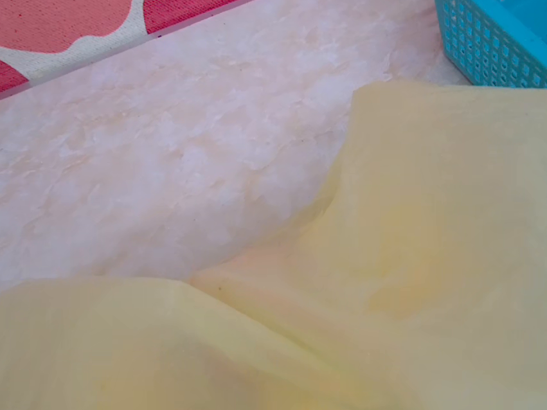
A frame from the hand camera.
**What's the depth of the spot at (258, 124) in this frame? Roughly is fine.**
Approximately 17 inches

**Please tell me the depth of the spot at (301, 62) as seen from the camera. Roughly is fine.**
Approximately 18 inches

**At what distance from the camera does the spot at (240, 13) appear? Roughly is fine.**
Approximately 20 inches

**What distance is the spot at (33, 6) from the camera at? Roughly is fine.**
Approximately 20 inches

**What's the depth to the spot at (320, 43)? Roughly is fine.**
Approximately 18 inches

**Depth reading at the spot at (252, 81)? Roughly is fine.**
Approximately 18 inches

